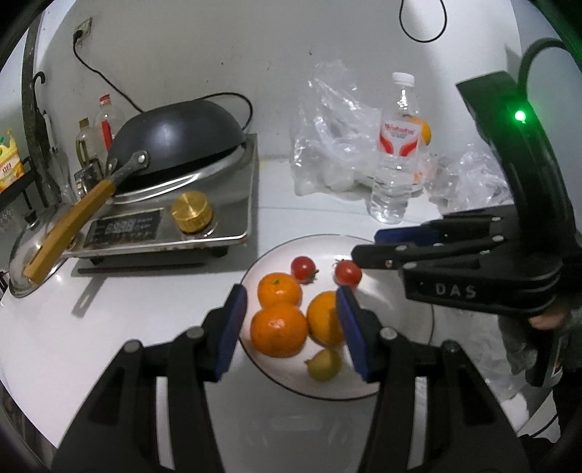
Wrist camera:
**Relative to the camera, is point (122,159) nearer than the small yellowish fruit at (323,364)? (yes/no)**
no

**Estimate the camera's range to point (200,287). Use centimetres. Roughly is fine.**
24 centimetres

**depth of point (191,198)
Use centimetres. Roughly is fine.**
20 centimetres

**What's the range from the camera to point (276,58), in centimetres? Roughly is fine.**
44 centimetres

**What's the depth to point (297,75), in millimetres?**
468 millimetres

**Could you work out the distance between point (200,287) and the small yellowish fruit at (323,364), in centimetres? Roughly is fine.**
16 centimetres

